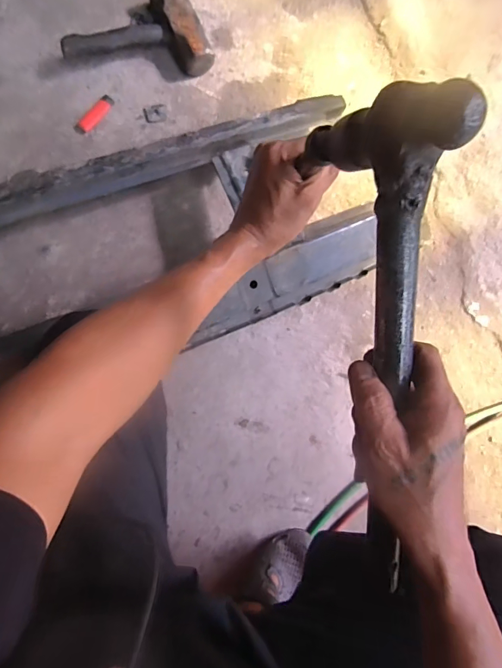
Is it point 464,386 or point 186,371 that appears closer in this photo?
point 186,371

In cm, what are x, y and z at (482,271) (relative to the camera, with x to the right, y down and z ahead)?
(46.9, -12.7, 84.0)

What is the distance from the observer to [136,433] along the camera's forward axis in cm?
48.8

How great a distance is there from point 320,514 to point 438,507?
1.797 ft

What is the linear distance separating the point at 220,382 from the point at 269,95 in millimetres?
572

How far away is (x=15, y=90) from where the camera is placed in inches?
29.24

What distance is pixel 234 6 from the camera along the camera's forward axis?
822 millimetres

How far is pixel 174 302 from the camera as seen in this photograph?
33.4 centimetres

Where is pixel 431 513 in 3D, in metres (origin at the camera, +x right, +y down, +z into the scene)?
(0.110, 0.110, 0.253)

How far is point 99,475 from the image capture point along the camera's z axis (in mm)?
452

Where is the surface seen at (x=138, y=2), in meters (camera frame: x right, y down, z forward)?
(-0.216, -0.634, 0.790)

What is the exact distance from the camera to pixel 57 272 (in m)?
0.725

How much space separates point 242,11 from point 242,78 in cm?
14.1

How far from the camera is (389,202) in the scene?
250 mm

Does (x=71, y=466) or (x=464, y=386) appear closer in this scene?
(x=71, y=466)

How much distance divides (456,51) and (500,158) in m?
0.239

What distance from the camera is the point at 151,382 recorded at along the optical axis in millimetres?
343

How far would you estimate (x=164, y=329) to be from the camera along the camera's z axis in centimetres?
32.9

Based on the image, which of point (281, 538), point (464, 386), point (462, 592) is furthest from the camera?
point (464, 386)

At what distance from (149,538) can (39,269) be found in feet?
1.632

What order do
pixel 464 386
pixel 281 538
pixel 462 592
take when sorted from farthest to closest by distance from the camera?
pixel 464 386 → pixel 281 538 → pixel 462 592

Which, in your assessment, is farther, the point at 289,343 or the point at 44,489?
the point at 289,343

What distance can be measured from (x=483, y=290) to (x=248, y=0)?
75.0 cm
